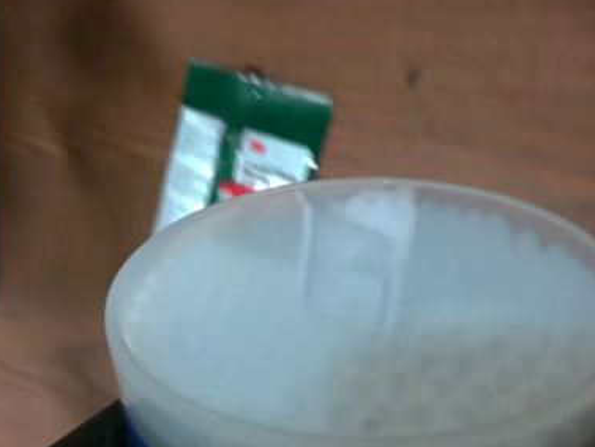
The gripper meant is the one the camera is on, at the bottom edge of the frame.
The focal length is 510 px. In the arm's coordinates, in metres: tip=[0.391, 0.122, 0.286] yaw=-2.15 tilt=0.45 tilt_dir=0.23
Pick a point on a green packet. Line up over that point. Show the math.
Green packet: pixel (253, 120)
Going straight down, the gripper lands at: (502, 239)
Offset right in the image: about -0.202 m
Offset up in the image: about 0.089 m
Image right, in the arm's axes = (cos(yaw), sin(yaw)) = (cos(-2.15), sin(-2.15)) = (-0.547, -0.837)
Image up, in the arm's axes = (-sin(yaw), cos(yaw)) = (0.837, -0.547)
Move = offset right * image right + offset up * image up = -0.202 * (-0.547, -0.837) + 0.089 * (0.837, -0.547) = (0.185, 0.120) m
New position = tip + move = (0.391, 0.122) + (0.185, 0.120) = (0.576, 0.242) m
Distance to move = sqrt(0.185^2 + 0.120^2) = 0.221 m
Lined up already (within 0.02 m)? 0.221 >= 0.02, so no
